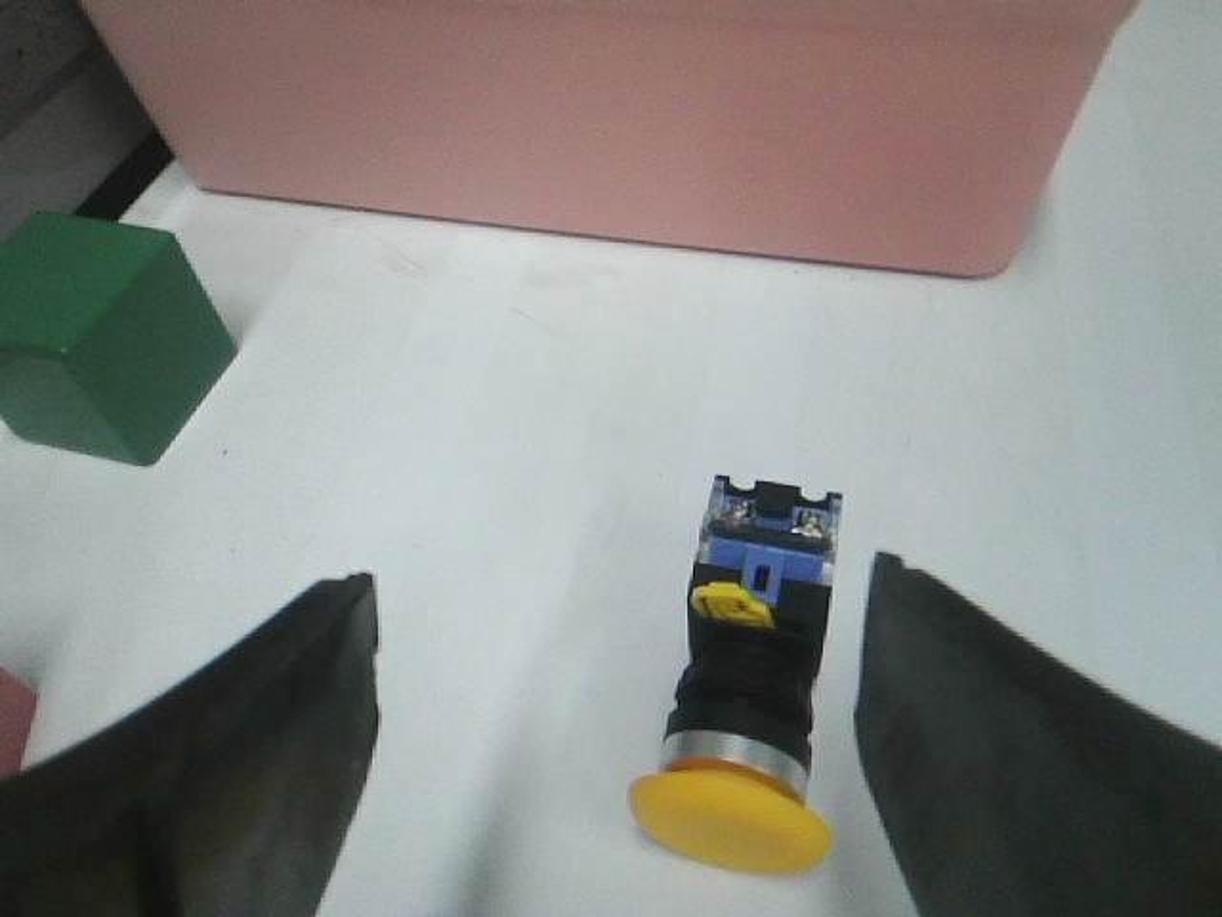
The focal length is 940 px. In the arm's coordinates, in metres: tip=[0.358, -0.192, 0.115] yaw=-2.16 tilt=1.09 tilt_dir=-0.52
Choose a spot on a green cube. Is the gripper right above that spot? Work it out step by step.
Green cube: at (117, 344)
Spot straight below the gripper: (654, 916)
Offset right in the picture ≈ -0.137 m
Offset up in the picture ≈ 0.130 m
Picture right, in the arm's axes = (cos(yaw), sin(yaw)) = (cos(-2.16), sin(-2.16)) = (-0.556, -0.831)
Picture up, in the arm's axes = (-sin(yaw), cos(yaw)) = (0.831, -0.556)
Move = offset right * picture right + offset up * picture up = -0.137 * (-0.556, -0.831) + 0.130 * (0.831, -0.556) = (0.184, 0.042) m
Goal = tip + move = (0.358, -0.192) + (0.184, 0.042) = (0.542, -0.150) m
Length of the move = sqrt(0.184^2 + 0.042^2) = 0.189 m
Lined up (within 0.02 m)? 0.189 >= 0.02, so no
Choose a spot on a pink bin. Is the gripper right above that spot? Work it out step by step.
Pink bin: at (854, 132)
Spot straight below the gripper: (654, 916)
Offset right in the picture ≈ 0.064 m
Offset up in the picture ≈ 0.185 m
Picture right, in the arm's axes = (cos(yaw), sin(yaw)) = (cos(-2.16), sin(-2.16)) = (-0.556, -0.831)
Picture up, in the arm's axes = (-sin(yaw), cos(yaw)) = (0.831, -0.556)
Move = offset right * picture right + offset up * picture up = 0.064 * (-0.556, -0.831) + 0.185 * (0.831, -0.556) = (0.118, -0.156) m
Goal = tip + move = (0.358, -0.192) + (0.118, -0.156) = (0.476, -0.348) m
Length of the move = sqrt(0.118^2 + (-0.156)^2) = 0.196 m
Lined up (within 0.02 m)? 0.196 >= 0.02, so no
